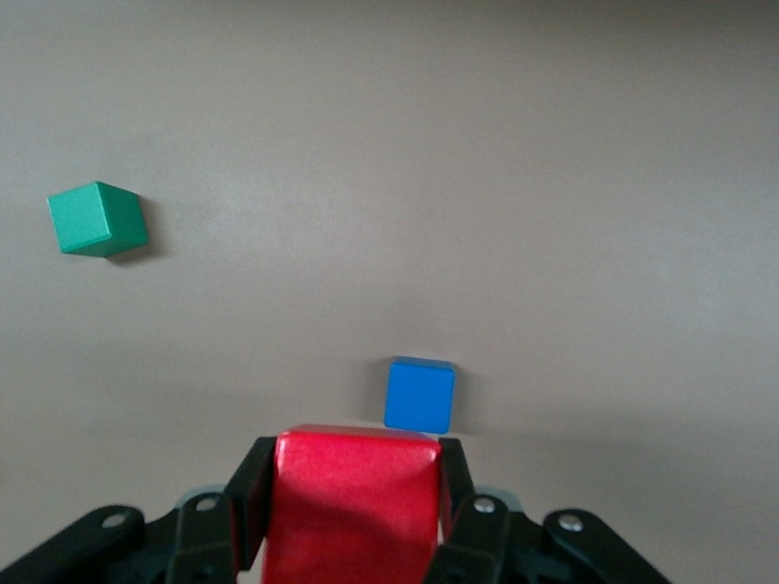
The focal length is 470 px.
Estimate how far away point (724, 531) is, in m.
0.377
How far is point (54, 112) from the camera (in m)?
0.440
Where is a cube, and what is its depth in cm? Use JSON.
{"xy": [99, 218], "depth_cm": 38.4}
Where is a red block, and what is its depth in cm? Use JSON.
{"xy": [356, 489], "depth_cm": 15.4}
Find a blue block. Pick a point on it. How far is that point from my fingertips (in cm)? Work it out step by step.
Where the fingertips would meet: pixel (361, 465), depth: about 16.4 cm
Blue block: pixel (420, 386), depth: about 35.4 cm
Forward = object depth - fingertip depth = 35.4 - 16.4 = 19.0 cm
Right of the fingertips: about 3.2 cm
Down from the fingertips: about 1.0 cm
Distance = sqrt(forward^2 + right^2 + down^2) = sqrt(19.0^2 + 3.2^2 + 1.0^2) = 19.3 cm
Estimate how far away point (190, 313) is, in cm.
42.6
